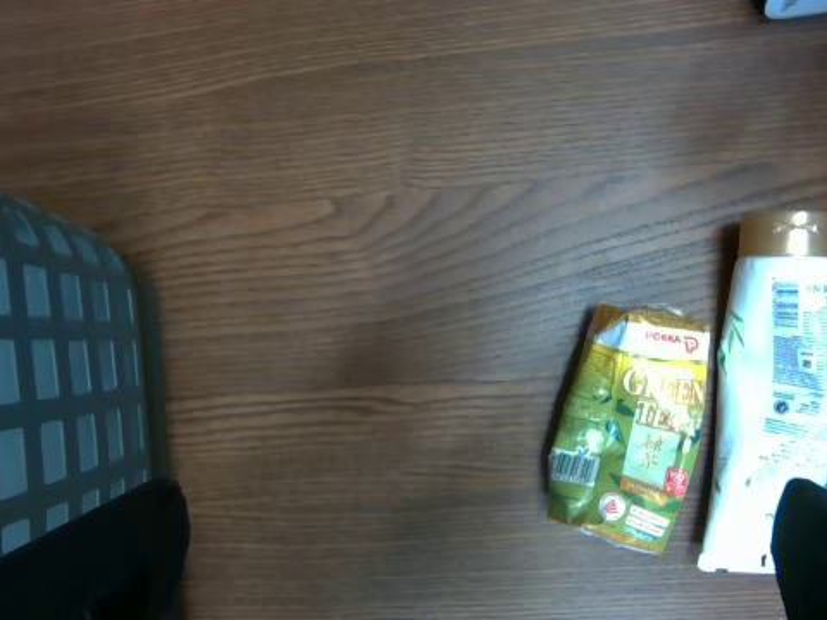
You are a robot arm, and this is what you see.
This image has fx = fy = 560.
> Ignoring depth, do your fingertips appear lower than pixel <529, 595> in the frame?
No
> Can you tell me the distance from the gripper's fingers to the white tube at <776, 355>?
Around 27.4 cm
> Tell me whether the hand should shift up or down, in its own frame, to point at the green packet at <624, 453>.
Down
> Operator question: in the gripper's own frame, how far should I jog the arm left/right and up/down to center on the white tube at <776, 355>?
17.0 cm right, then 8.6 cm down
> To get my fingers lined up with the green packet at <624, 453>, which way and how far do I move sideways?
8.6 cm right
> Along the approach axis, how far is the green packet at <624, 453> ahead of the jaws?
Around 17.4 cm
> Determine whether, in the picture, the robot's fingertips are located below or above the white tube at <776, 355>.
Below
